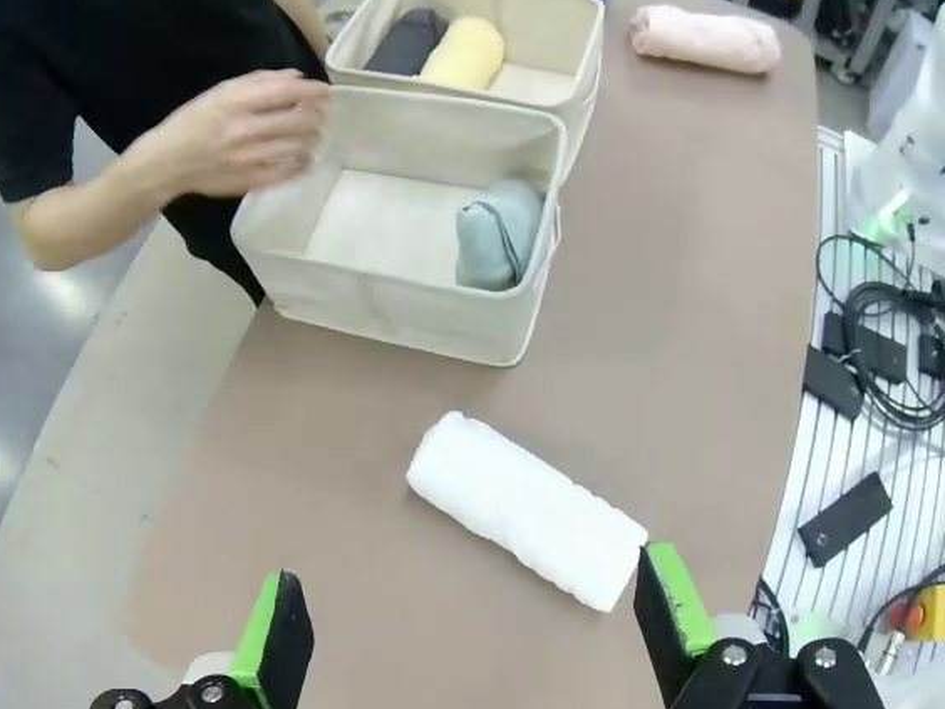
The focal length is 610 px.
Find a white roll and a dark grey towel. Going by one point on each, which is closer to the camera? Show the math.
White roll: at (511, 498), depth ≈ 49.3 cm
Dark grey towel: at (411, 41), depth ≈ 68.0 cm
Compare the depths: 49.3 < 68.0
Closer to the camera: white roll
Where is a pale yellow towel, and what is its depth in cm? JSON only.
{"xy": [469, 54], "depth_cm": 64.6}
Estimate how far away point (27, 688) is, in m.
1.39
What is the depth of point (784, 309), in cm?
58.5
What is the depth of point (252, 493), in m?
0.60
